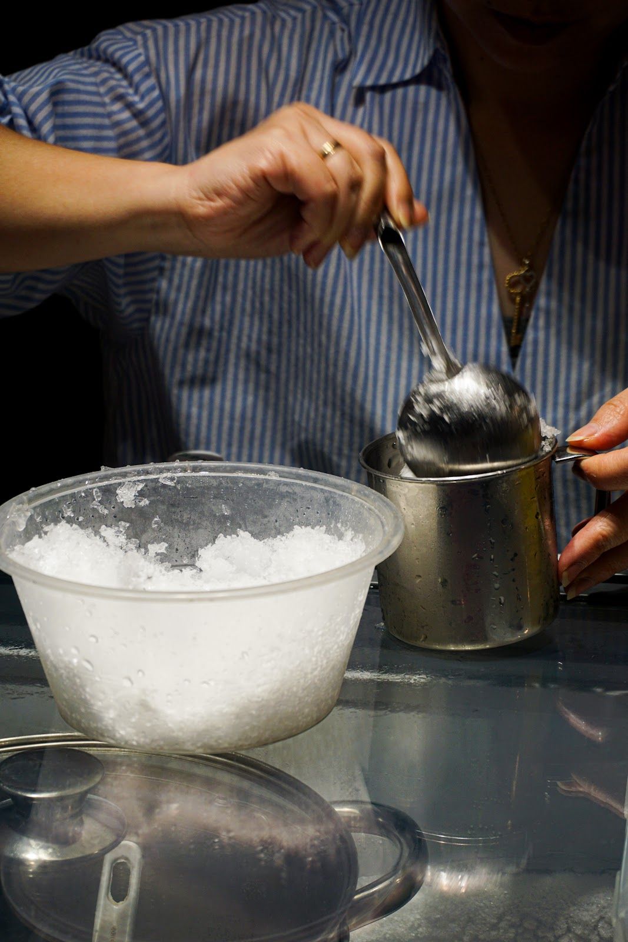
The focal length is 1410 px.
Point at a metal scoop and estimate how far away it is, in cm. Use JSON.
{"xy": [457, 397], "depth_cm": 69.1}
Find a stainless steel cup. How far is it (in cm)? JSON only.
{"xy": [469, 551], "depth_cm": 66.5}
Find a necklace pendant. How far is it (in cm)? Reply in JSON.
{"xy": [519, 299], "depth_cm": 100.3}
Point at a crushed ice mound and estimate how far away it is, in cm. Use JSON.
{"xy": [197, 576], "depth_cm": 68.2}
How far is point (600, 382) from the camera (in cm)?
100.8
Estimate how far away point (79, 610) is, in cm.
58.4
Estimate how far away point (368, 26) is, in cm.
101.1
